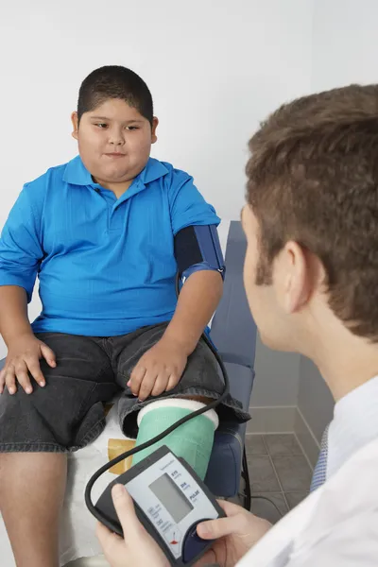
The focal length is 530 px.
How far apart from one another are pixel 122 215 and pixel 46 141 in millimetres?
691

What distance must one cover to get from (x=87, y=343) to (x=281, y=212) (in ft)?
1.97

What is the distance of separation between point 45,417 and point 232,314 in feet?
1.89

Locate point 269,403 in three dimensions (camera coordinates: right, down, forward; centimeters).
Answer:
(30, 44, 197)

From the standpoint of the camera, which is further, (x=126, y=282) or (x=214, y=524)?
(x=126, y=282)

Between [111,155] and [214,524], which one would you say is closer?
[214,524]

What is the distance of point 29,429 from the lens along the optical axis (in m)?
0.87

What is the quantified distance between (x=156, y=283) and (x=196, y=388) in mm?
301

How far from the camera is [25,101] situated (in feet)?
5.35

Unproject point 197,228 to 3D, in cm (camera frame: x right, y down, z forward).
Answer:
(2, -12, 112)

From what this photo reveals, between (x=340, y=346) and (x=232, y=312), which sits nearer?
(x=340, y=346)

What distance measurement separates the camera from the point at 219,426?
0.96 meters

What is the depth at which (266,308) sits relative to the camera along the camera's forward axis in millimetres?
644

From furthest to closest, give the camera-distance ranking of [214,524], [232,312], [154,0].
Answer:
[154,0]
[232,312]
[214,524]

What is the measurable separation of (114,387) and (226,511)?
419mm

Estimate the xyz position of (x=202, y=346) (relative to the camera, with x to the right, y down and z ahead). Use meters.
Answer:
(0.03, 0.12, 1.02)

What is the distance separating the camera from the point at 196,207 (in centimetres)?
113

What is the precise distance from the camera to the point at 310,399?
71.3 inches

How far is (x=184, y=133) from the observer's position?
1.69 meters

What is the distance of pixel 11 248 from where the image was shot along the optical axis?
3.66 ft

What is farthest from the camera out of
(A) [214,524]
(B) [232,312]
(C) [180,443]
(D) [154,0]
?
(D) [154,0]

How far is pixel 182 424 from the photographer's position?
83 cm

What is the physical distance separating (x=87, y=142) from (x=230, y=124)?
0.71 meters
